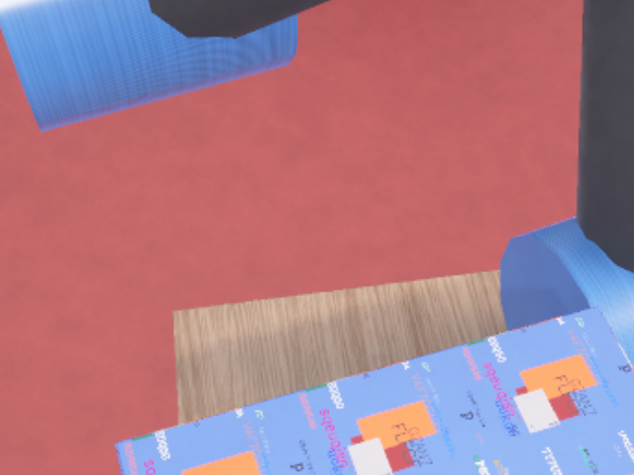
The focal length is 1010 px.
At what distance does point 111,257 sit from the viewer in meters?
1.786

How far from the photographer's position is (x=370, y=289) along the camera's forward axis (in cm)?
56.8

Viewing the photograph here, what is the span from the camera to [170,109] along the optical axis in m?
2.021

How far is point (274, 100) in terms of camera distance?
6.646 feet

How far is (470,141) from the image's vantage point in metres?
1.929

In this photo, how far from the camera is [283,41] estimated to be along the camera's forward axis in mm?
420

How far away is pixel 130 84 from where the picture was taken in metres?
0.409

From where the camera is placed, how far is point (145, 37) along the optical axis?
0.394 metres

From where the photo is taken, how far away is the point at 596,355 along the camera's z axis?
295 mm
